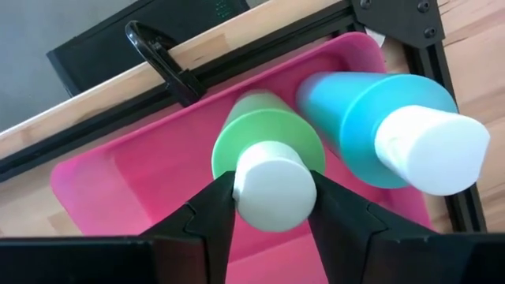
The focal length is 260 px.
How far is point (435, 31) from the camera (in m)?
0.20
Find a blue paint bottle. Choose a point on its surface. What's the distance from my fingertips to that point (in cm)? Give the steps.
Where the fingertips would meet: pixel (275, 182), depth: about 10.9 cm
Blue paint bottle: pixel (386, 129), depth: about 9.4 cm
Ahead = object depth - fingertip depth = 9.4 - 10.9 = -1.5 cm
Right of the fingertips: about 3.9 cm
Down from the fingertips: about -2.2 cm
Straight-line distance = sqrt(ahead^2 + right^2 + down^2) = sqrt((-1.5)^2 + 3.9^2 + (-2.2)^2) = 4.7 cm
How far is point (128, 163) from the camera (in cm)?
25.4
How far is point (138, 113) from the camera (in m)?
0.24
